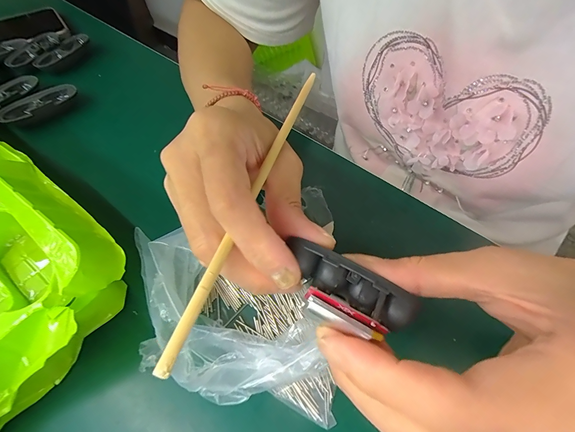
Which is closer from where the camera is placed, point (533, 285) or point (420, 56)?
point (533, 285)

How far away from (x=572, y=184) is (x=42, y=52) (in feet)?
1.628

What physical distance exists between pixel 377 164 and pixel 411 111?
8.6 cm

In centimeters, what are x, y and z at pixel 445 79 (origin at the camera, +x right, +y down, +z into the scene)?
(10.3, -8.9, 19.1)

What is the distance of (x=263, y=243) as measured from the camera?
0.372 feet

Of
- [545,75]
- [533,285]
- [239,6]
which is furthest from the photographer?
[239,6]

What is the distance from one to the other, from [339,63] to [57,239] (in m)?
0.226

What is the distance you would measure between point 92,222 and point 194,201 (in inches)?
3.72

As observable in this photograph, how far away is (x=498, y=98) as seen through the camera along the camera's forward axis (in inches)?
7.15

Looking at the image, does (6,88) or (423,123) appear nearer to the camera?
(423,123)

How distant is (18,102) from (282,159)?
0.934 feet

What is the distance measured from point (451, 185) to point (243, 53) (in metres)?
0.230

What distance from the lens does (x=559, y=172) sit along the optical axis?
184mm

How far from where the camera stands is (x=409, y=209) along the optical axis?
0.255 meters

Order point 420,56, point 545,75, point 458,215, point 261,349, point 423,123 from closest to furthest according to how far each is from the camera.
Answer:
point 261,349 < point 545,75 < point 420,56 < point 423,123 < point 458,215

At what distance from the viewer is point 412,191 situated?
0.305m

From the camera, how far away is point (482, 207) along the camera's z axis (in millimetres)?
251

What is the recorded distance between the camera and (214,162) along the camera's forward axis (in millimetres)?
117

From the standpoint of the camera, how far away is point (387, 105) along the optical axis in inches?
9.06

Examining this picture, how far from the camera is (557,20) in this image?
0.479ft

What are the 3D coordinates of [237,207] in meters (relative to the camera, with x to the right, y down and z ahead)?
(-0.019, -0.003, 0.111)

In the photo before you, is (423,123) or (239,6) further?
(239,6)

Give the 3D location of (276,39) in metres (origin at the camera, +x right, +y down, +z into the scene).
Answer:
(-0.011, -0.182, 0.301)
